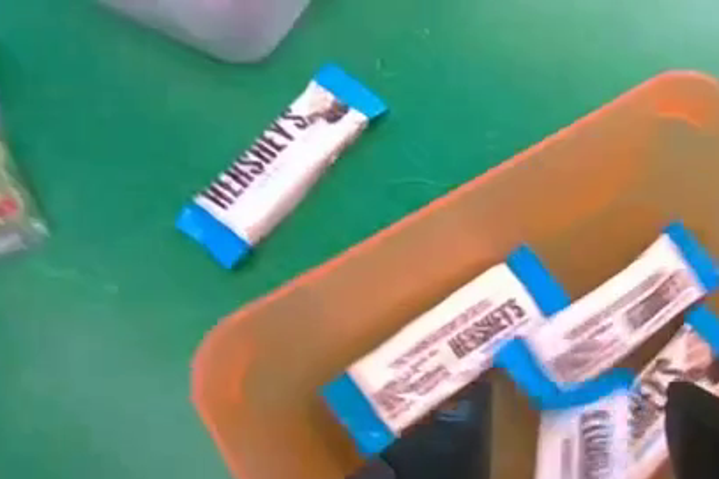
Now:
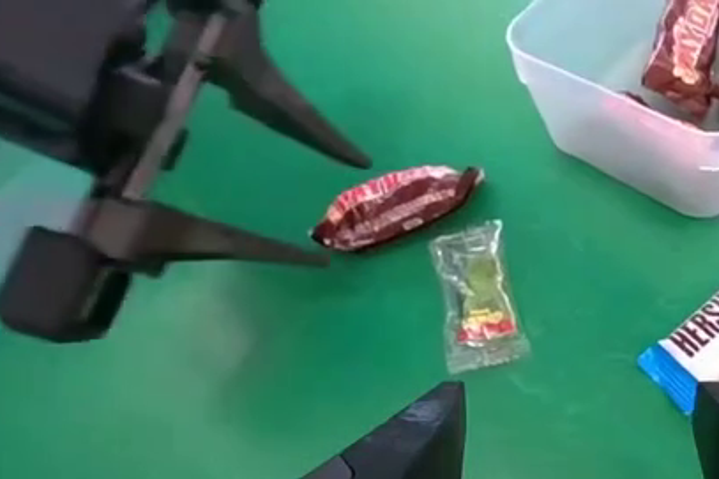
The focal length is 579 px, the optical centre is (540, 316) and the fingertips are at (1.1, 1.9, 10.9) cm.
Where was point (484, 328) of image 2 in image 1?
out of view
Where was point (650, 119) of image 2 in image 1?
out of view
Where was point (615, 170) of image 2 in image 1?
[146, 17]
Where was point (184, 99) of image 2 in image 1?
out of view
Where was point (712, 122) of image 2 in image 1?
out of view
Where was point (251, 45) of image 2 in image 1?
out of view
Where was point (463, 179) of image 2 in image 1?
out of view
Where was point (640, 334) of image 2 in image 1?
[178, 193]
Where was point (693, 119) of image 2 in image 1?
out of view
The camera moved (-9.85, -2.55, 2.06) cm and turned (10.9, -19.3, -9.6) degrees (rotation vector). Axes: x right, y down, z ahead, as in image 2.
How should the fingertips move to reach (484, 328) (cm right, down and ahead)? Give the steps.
Match in image 1: out of view, so can't triangulate
Estimated depth ≈ 26.2 cm
Right of the camera = (x - centre x) × depth / focal length = (484 - 540) × 26.2 / 579 = -2.5 cm
Down from the camera = (y - centre y) × depth / focal length = (328 - 316) × 26.2 / 579 = 0.5 cm
Offset = (right, down, depth) - fingertips = (-2.5, 0.5, 26.2) - (1.1, 1.9, 10.9) = (-3.6, -1.4, 15.3) cm
Is that point where the fingertips would close? no
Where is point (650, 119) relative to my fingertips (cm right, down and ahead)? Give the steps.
Match in image 1: out of view, so can't triangulate
Estimated depth ≈ 22.7 cm
Right of the camera = (x - centre x) × depth / focal length = (650 - 540) × 22.7 / 579 = 4.3 cm
Down from the camera = (y - centre y) × depth / focal length = (119 - 316) × 22.7 / 579 = -7.7 cm
Offset = (right, down, depth) - fingertips = (4.3, -7.7, 22.7) - (1.1, 1.9, 10.9) = (3.2, -9.6, 11.8) cm
Is that point where the fingertips would close? no
